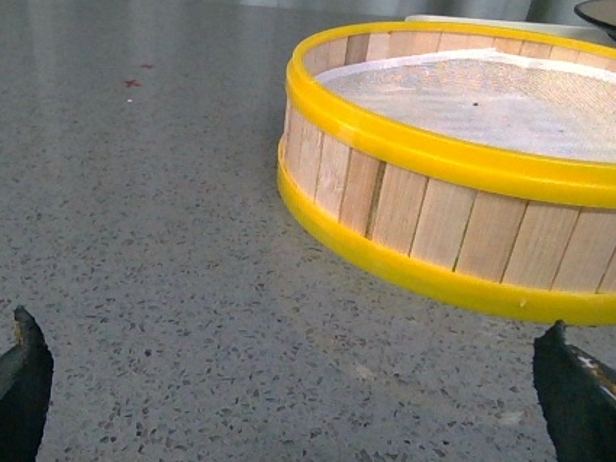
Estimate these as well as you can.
<question>How far are the fingers' ends from the yellow-rimmed wooden steamer basket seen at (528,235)?
Options: 15 centimeters | 25 centimeters</question>
<answer>15 centimeters</answer>
